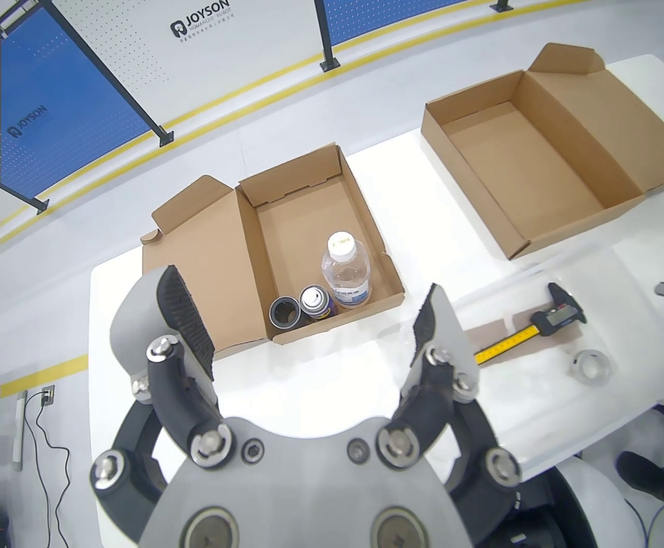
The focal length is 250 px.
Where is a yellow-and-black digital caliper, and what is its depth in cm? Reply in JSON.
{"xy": [545, 322], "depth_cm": 34.5}
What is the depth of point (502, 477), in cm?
6.2
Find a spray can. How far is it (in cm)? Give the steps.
Pixel: (317, 303)
Endpoints: (304, 311), (329, 295)
Size in the image = √((329 − 304)² + (311 − 295)²) = 30 px
Physical size ≈ 4.2 cm
Distance = focal length × physical size / size in the image = 250 × 4.2 / 30 = 35.0 cm
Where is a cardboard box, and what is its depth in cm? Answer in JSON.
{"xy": [552, 149], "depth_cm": 43.8}
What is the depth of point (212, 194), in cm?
49.2
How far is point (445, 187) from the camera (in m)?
0.465
